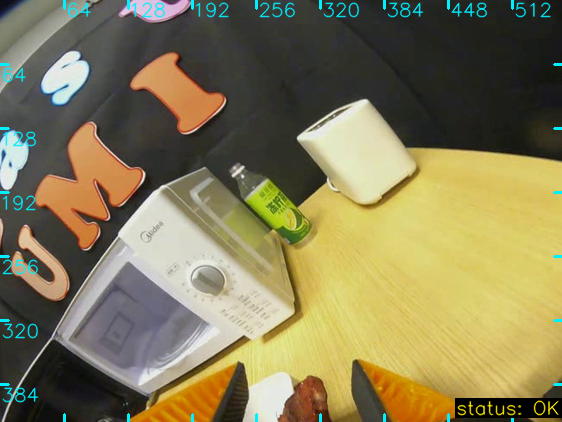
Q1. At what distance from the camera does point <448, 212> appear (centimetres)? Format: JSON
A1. {"result_cm": 28.8}

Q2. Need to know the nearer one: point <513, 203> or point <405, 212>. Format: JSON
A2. {"result": "point <513, 203>"}

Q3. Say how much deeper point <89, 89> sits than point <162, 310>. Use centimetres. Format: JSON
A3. {"result_cm": 22.2}

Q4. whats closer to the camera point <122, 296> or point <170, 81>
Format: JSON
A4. {"result": "point <122, 296>"}

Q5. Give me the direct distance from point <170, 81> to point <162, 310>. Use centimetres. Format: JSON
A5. {"result_cm": 68.2}

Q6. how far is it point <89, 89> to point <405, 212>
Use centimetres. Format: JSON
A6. {"result_cm": 93.8}

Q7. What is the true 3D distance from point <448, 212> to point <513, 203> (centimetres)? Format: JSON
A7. {"result_cm": 8.8}

